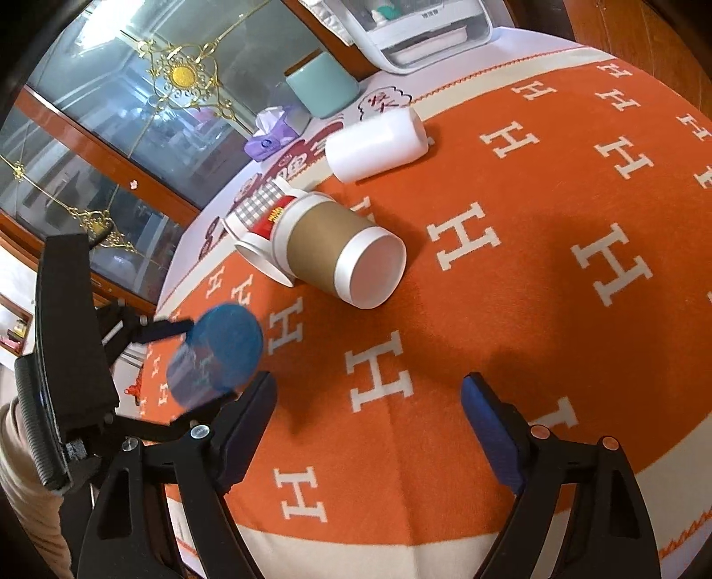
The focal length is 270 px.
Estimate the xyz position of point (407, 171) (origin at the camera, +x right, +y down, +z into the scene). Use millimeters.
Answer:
(39, -134, 247)

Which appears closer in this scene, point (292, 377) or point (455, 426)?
point (455, 426)

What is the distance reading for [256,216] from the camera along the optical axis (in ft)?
0.881

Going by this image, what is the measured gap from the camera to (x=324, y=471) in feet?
0.559

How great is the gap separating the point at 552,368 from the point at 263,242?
0.762 ft

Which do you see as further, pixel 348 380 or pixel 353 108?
pixel 353 108

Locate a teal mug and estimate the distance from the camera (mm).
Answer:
(322, 84), 381 mm

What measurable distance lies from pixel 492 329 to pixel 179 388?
0.249 meters

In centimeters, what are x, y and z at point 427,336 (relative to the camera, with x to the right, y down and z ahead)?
(3.9, 1.9, 17.2)

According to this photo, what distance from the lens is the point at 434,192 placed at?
0.218m

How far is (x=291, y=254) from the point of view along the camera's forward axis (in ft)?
0.626

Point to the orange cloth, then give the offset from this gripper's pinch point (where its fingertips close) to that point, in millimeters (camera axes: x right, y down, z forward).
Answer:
[511, 311], offset (85, -33, 19)

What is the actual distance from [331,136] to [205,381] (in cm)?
25.8

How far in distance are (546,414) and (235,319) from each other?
0.729 feet

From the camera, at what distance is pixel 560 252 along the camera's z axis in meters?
0.142

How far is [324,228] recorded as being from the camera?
0.176 meters

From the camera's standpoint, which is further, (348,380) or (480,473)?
(348,380)

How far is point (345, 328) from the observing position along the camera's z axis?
0.211 metres

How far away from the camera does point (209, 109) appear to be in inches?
19.18
